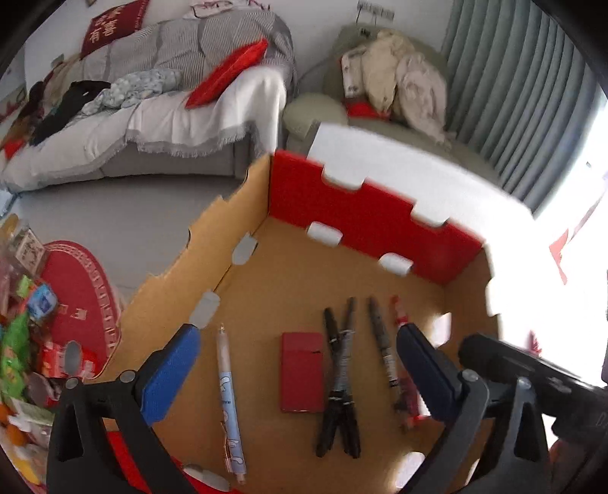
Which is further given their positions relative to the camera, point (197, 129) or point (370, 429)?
point (197, 129)

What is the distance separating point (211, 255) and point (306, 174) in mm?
114

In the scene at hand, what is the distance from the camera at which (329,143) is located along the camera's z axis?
0.428 m

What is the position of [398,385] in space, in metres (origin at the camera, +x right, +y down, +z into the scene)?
(0.091, 0.114, 0.175)

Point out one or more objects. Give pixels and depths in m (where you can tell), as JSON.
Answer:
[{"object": "red pen", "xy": [399, 315], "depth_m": 0.217}, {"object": "cardboard box", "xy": [243, 288], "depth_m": 0.216}, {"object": "red mat", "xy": [83, 300]}, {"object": "sofa", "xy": [163, 125], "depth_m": 0.705}, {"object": "small red case", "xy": [302, 372], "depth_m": 0.171}, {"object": "light blue pen", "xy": [229, 402], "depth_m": 0.149}]

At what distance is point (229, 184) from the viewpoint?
3.399ft

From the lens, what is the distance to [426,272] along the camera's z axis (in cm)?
24.5

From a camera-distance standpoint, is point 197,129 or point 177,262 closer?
point 177,262

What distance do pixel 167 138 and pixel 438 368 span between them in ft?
3.347

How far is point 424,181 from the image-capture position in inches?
15.69

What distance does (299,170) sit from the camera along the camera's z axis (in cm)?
21.2

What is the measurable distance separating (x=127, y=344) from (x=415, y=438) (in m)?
0.243

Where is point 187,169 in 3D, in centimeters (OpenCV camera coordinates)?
(-48.6, -39.7, 89.4)

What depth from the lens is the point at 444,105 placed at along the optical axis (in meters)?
0.813

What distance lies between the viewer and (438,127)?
843 millimetres

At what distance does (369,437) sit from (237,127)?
884mm

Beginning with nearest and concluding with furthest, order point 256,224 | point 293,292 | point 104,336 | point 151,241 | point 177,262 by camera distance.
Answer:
point 177,262
point 293,292
point 256,224
point 104,336
point 151,241

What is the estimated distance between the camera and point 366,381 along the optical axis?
0.584 ft
